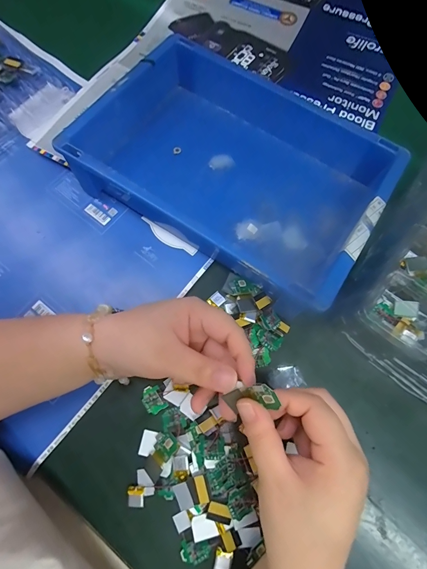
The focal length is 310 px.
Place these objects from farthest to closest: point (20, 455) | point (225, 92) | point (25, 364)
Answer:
point (225, 92), point (20, 455), point (25, 364)

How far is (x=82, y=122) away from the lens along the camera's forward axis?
1.023 feet

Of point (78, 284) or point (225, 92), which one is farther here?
point (225, 92)

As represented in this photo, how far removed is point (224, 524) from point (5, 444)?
0.688ft

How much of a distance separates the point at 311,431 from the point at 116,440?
187mm

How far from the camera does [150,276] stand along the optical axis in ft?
1.094

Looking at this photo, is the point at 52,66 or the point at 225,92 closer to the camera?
the point at 225,92

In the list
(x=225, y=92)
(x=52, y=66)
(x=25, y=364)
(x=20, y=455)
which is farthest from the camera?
(x=52, y=66)

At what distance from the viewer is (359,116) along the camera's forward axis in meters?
0.427

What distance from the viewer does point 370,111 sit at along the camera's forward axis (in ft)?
1.410

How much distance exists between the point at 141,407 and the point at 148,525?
98mm

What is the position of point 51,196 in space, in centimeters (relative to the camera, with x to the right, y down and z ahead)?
(-18.9, -10.2, 36.2)

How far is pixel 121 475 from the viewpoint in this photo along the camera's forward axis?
0.924 feet

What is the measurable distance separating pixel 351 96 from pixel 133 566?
0.596 meters

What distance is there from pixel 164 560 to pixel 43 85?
551mm

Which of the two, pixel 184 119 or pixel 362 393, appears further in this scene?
pixel 184 119

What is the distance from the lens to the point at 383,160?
1.111ft

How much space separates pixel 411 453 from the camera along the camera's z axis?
291mm

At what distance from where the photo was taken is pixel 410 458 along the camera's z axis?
0.290 metres

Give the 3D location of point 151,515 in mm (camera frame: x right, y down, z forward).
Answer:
(-55, 204, 273)

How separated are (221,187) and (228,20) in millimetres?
332

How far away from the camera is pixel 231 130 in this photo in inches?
15.36

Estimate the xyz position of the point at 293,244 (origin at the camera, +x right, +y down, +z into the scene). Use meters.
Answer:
(0.086, -0.043, 0.330)
